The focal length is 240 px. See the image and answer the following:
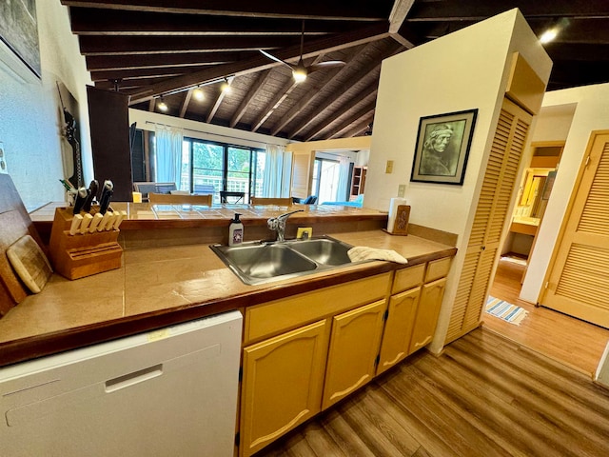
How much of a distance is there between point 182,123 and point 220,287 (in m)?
5.88

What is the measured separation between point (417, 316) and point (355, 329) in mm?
607

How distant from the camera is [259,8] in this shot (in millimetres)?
1985

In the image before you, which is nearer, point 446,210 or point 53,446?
point 53,446

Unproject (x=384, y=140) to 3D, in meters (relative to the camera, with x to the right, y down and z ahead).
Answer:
(0.69, -0.75, 2.04)

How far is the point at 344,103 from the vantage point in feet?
18.8

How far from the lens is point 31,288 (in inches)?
26.1

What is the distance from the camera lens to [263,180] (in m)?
7.16

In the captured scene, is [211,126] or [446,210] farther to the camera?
[211,126]

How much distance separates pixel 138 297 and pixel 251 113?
20.1 ft

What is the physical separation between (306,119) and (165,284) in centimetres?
626

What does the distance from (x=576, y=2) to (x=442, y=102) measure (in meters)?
1.33

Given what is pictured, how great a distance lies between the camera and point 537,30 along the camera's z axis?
7.68 feet

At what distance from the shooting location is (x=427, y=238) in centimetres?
182

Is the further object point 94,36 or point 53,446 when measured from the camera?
point 94,36

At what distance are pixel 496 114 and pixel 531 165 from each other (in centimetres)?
363

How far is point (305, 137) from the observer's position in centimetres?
746

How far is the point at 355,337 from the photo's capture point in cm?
125

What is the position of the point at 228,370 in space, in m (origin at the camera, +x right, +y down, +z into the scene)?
(-0.25, 0.47, 0.79)

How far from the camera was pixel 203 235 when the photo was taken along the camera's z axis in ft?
4.25

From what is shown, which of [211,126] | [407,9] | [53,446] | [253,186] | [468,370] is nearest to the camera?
[53,446]

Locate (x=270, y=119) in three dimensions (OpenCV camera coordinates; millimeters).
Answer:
(-916, -2955, 6461)

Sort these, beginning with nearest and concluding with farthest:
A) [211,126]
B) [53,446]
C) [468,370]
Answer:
[53,446]
[468,370]
[211,126]
